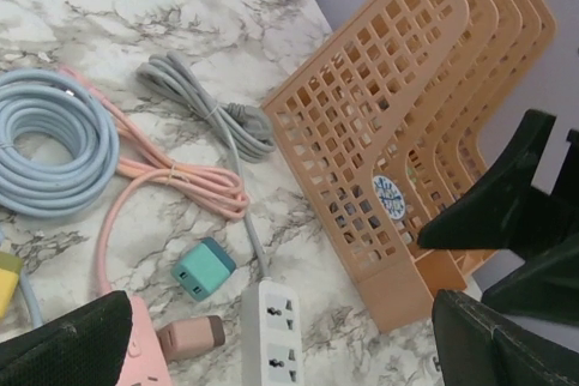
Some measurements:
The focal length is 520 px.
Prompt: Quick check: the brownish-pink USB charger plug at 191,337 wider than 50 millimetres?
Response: no

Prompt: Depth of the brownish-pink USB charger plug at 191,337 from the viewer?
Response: 41.5 centimetres or so.

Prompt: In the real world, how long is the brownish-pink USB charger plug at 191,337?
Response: About 5.1 centimetres.

